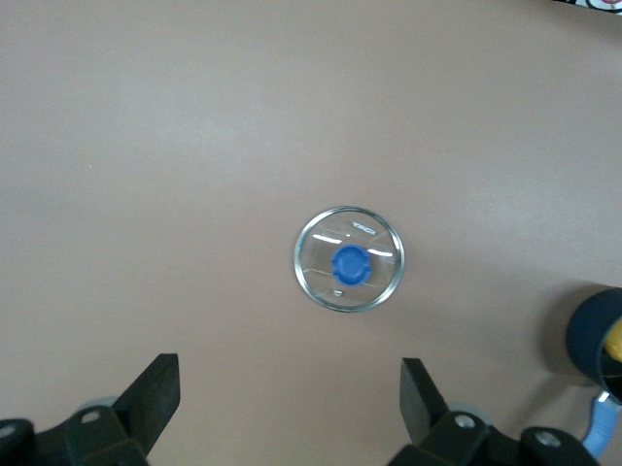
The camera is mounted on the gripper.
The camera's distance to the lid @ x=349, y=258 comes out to 551mm.
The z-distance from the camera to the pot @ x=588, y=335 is 554mm.
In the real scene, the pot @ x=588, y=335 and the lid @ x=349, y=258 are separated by 374mm, point to point.
